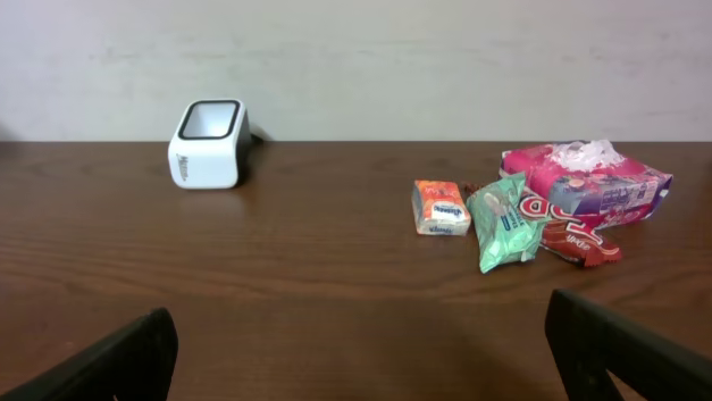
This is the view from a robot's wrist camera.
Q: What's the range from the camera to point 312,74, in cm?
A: roughly 53.8 centimetres
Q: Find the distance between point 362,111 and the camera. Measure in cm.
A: roughly 56.5 centimetres
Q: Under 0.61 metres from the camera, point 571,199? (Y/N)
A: Y
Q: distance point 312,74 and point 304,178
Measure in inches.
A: roughly 6.3 inches
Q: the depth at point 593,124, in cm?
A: roughly 56.4 centimetres
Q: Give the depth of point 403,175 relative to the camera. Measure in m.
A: roughly 0.511 metres
